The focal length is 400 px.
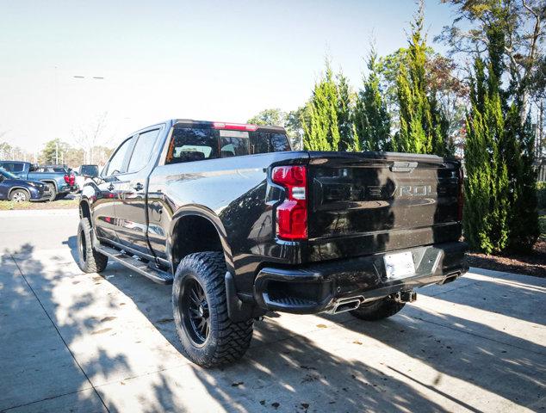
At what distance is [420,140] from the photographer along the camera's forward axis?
8.19 metres

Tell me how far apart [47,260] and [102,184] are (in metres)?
2.48

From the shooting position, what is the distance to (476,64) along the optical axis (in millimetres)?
7086

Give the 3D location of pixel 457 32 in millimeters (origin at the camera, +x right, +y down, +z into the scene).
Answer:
(10613, -10019, 23062)

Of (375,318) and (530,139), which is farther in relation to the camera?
(530,139)

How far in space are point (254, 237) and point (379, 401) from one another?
1323 mm

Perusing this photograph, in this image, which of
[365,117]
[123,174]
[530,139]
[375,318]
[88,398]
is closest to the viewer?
[88,398]

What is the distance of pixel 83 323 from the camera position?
397 cm

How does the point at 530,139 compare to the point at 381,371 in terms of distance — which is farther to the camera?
the point at 530,139

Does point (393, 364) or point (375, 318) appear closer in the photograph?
point (393, 364)

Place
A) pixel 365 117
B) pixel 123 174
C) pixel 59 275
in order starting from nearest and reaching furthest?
pixel 123 174, pixel 59 275, pixel 365 117

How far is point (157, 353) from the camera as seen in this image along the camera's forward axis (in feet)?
10.9

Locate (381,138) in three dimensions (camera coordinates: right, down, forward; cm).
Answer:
(272, -170, 1009)

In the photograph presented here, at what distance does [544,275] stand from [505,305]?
177 centimetres

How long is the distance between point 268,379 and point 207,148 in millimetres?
2333

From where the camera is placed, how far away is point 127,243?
470 centimetres

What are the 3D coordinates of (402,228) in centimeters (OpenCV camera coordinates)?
(95, 16, 294)

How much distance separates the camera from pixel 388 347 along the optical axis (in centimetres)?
343

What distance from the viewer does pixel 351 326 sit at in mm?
3936

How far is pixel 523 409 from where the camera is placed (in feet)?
8.18

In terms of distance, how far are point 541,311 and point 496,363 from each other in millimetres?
1572

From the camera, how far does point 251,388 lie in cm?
276

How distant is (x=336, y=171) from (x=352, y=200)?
0.76 ft
